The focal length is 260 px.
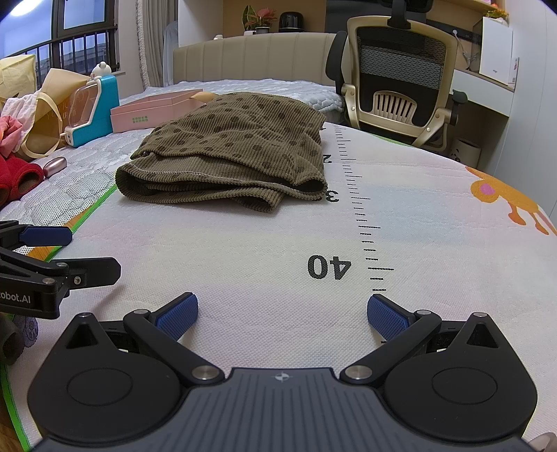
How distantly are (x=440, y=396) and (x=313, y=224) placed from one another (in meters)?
0.184

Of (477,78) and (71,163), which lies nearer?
(71,163)

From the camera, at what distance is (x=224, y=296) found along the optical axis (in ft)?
0.521

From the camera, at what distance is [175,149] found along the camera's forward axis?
0.264 metres

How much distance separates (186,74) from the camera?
65.21 inches

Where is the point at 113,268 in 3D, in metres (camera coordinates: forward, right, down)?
(0.146, -0.113, 0.022)

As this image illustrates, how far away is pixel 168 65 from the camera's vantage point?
6.541 ft

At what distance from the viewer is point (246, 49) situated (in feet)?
4.470

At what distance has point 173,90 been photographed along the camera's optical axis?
1273 millimetres

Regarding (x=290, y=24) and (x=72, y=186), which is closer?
(x=72, y=186)

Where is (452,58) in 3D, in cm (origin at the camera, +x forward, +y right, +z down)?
(65.6, 65.5, -68.1)

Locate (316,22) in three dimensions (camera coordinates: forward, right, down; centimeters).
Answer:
(146.4, 26.7, -162.6)

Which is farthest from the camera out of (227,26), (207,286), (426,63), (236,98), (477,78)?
(227,26)

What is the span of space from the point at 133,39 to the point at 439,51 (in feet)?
8.940

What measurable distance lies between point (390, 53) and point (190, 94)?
2.695 feet

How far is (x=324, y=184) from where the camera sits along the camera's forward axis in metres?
0.243

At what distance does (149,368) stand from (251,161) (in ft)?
0.728

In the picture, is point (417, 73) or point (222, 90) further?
point (222, 90)

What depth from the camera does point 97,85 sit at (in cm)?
45.9

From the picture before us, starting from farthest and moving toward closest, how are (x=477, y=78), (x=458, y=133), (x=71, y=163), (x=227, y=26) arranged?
(x=227, y=26), (x=458, y=133), (x=477, y=78), (x=71, y=163)

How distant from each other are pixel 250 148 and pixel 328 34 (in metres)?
1.389

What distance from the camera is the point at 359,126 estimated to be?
1022 mm

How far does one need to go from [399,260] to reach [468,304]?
6.5 cm
